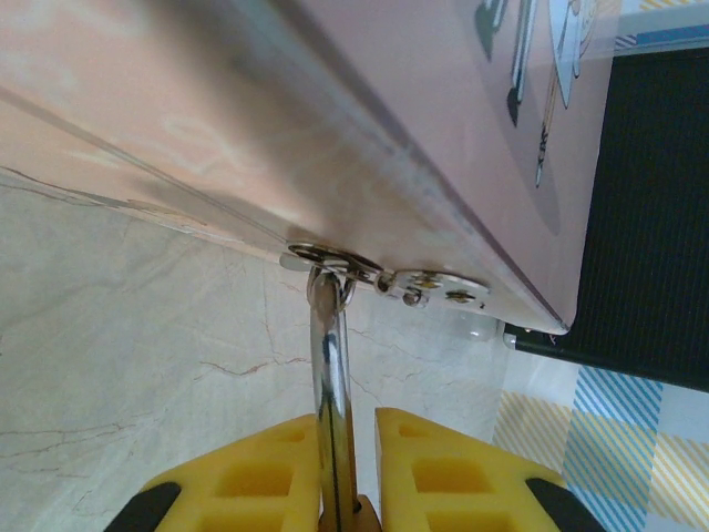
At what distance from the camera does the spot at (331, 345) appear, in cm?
6.8 centimetres

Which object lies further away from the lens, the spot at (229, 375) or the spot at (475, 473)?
The spot at (229, 375)

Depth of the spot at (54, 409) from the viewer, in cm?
9.4 centimetres

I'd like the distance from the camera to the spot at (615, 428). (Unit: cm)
51.3 centimetres

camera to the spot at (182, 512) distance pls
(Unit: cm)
5.5 centimetres

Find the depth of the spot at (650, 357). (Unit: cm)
36.8 centimetres

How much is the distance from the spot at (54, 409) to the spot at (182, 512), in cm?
5.7 centimetres

